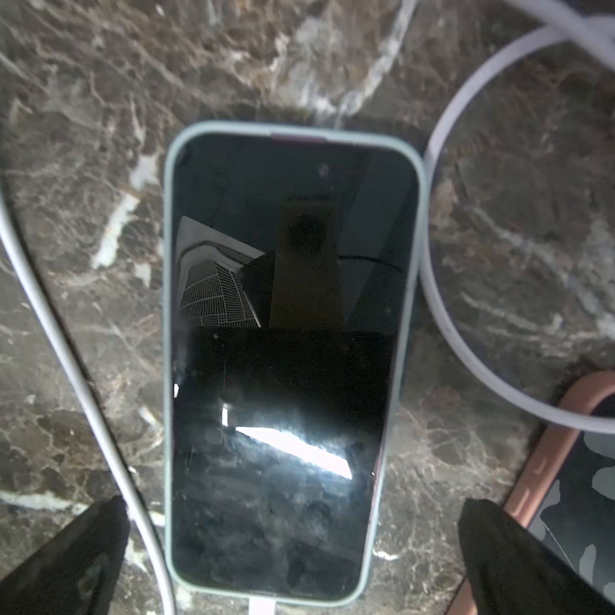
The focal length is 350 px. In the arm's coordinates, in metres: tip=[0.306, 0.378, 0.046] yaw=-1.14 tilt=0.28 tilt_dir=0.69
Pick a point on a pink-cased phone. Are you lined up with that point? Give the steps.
Pink-cased phone: at (596, 387)
Going straight down, the gripper lands at: (295, 460)
Offset right in the image ≈ 0.094 m
Offset up in the image ≈ 0.027 m
Image right, in the arm's axes = (cos(yaw), sin(yaw)) = (cos(-1.14), sin(-1.14)) = (0.418, -0.909)
Image up, in the arm's axes = (-sin(yaw), cos(yaw)) = (0.909, 0.418)
Move = offset right × image right + offset up × image up = 0.094 × (0.418, -0.909) + 0.027 × (0.909, 0.418) = (0.064, -0.074) m
New position = tip + move = (0.306, 0.378) + (0.064, -0.074) = (0.370, 0.304) m
Length of the move = √(0.064² + (-0.074)²) = 0.098 m
Lined up (within 0.02 m)? 0.098 ≥ 0.02, so no
